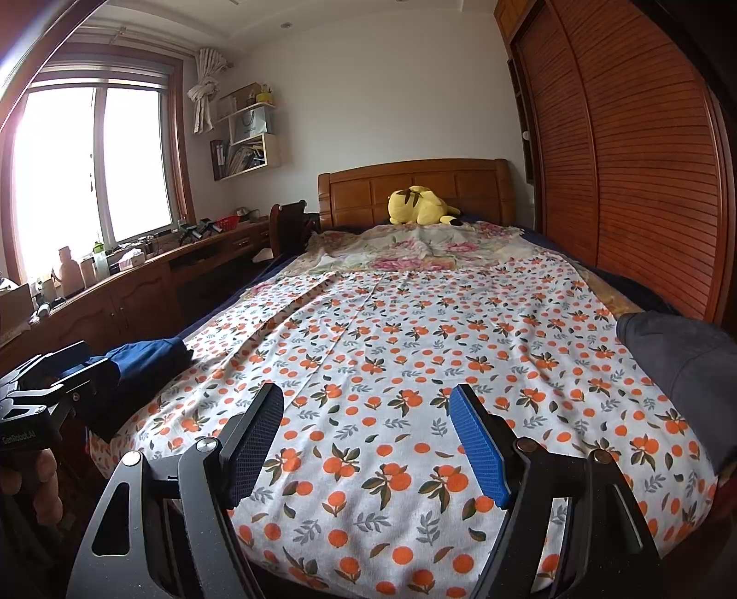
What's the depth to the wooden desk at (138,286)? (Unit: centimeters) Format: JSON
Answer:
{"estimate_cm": 104}
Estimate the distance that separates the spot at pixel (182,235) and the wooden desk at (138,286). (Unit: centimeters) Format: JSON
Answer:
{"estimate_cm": 69}
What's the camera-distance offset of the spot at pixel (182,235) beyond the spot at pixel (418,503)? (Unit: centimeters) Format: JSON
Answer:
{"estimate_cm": 135}
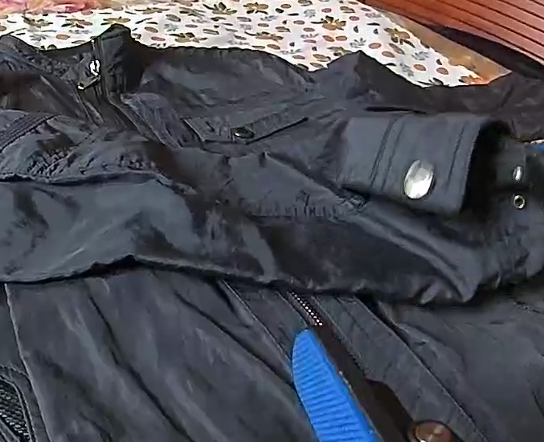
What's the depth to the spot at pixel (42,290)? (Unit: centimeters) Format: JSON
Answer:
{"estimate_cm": 21}
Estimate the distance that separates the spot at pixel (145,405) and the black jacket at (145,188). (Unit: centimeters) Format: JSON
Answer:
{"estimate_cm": 14}
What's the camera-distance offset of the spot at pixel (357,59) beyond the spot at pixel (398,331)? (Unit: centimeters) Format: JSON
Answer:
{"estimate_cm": 29}
